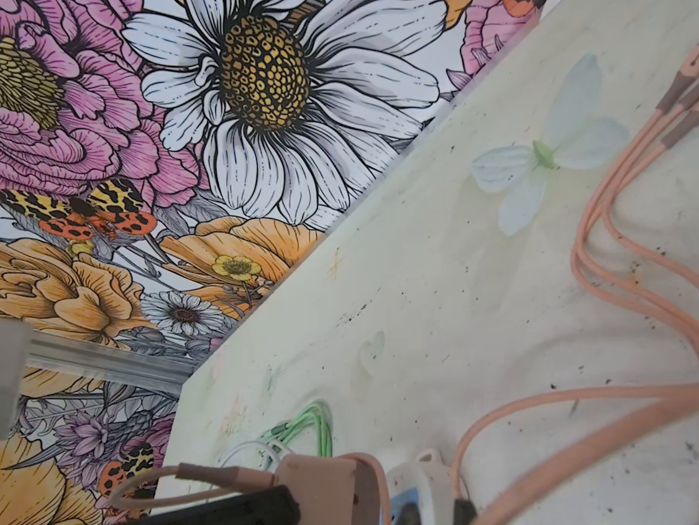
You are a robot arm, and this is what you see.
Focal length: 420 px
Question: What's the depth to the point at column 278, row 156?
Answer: It's roughly 47.8 cm from the lens.

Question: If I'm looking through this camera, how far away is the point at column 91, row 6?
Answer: About 38.3 cm from the camera.

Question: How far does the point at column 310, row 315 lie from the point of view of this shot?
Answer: I'd estimate 46.6 cm.

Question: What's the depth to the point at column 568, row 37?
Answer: Maybe 26.5 cm.

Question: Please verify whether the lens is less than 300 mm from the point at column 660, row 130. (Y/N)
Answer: Y

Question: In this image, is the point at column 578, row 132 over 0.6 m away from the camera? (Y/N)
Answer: N

